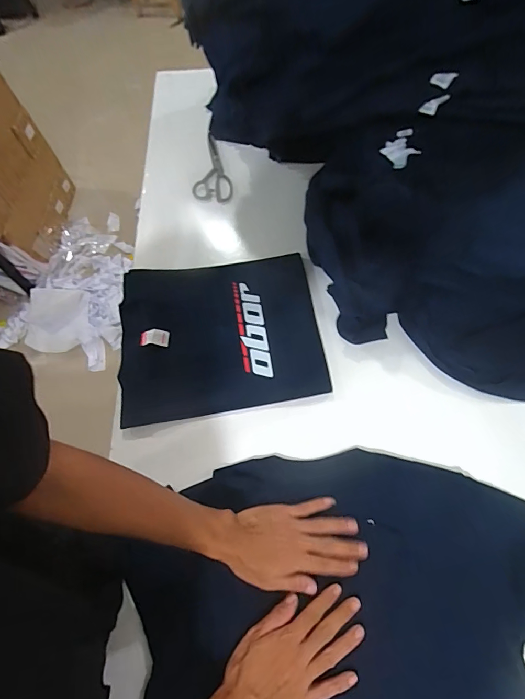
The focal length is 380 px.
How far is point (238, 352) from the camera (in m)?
0.649
